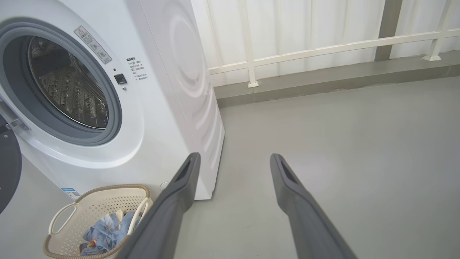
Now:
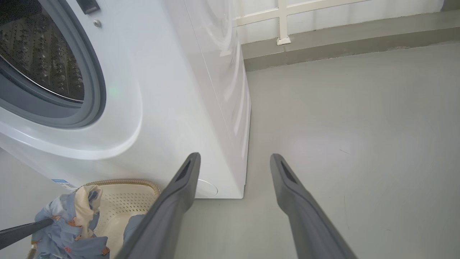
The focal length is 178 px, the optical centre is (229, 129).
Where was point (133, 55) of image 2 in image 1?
[142, 104]
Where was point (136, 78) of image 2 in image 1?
[142, 115]
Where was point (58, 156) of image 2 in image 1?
[76, 167]
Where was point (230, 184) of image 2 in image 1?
[199, 186]
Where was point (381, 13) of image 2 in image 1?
[329, 63]
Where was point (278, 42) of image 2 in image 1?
[249, 85]
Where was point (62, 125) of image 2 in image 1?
[86, 143]
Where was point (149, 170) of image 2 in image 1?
[143, 177]
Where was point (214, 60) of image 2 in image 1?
[188, 105]
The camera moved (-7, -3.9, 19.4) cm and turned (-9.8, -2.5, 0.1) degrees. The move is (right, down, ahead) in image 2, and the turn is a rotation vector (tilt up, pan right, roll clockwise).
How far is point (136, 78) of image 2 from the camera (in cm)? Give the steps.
Match in image 1: (142, 115)
Lens distortion: small
With the camera's turn undone = (142, 115) rotated by (9.8, 2.5, -0.1) degrees = (149, 84)
Disparity in x = 149 − 136 = 13 px
Pixels from centre = 149 − 229 = -80 px
Depth = (focal length × move right − pixels from centre × move ahead) ÷ disparity = (178 × (-7) − (-80) × 19.4) ÷ 13 = (-1246 − (-1552)) ÷ 13 = 306 ÷ 13 = 23.5 cm
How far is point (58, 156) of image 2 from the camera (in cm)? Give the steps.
Match in image 1: (76, 167)
Lens distortion: too large to triangulate
Depth by eye ≈ 40.1 cm
